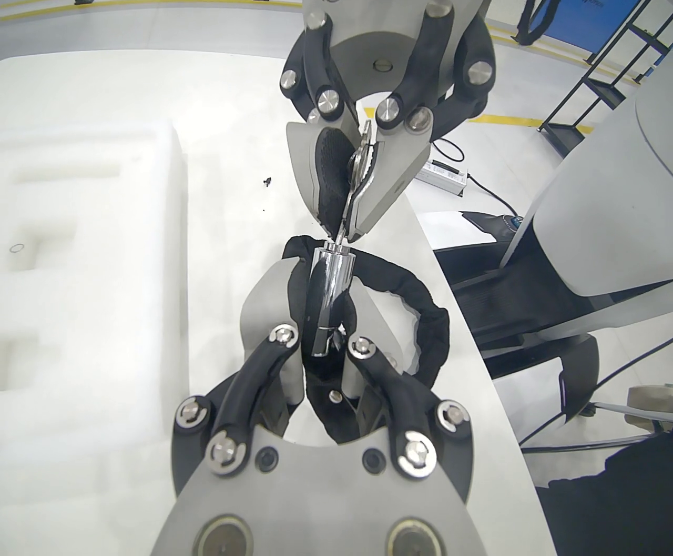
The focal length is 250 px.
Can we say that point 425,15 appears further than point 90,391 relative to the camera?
No

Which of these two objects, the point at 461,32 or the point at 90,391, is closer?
the point at 461,32

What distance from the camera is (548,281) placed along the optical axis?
54.6cm

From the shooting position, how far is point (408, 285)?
0.831 feet

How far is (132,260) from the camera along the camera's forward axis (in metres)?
0.189

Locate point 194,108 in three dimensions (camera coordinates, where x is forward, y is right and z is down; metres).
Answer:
(0.341, -0.179, -0.246)

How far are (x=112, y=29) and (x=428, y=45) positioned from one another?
2.610 metres

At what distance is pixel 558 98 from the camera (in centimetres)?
212.6

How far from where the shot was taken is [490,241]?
0.648 metres

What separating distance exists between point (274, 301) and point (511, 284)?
69.7cm

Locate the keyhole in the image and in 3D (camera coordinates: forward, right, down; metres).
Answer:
[336, 246], at (0.106, 0.006, -0.015)

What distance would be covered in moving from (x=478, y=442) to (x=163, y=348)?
0.270 m

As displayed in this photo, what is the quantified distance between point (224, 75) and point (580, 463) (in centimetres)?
146.3

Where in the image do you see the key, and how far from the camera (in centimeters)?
(360, 158), 10.0 centimeters

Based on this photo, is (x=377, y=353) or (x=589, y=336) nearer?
(x=377, y=353)

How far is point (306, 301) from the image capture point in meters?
0.109

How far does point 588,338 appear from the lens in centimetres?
57.2

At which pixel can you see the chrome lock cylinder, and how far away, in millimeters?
(331, 279), 105 millimeters

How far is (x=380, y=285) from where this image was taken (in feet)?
0.833

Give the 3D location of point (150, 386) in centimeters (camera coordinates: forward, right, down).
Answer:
(15.2, -10.7, 6.4)
